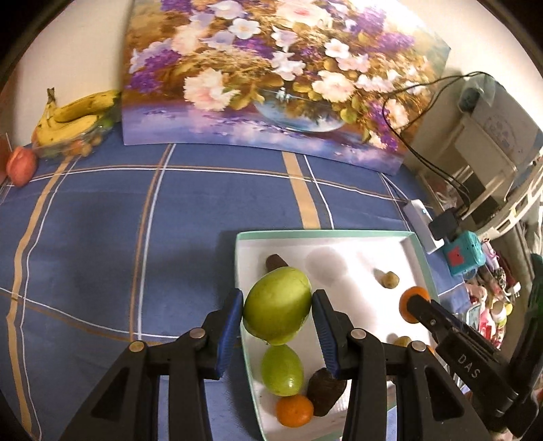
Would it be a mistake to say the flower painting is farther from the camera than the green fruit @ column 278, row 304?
No.
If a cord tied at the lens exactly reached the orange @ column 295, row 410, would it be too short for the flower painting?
Yes.
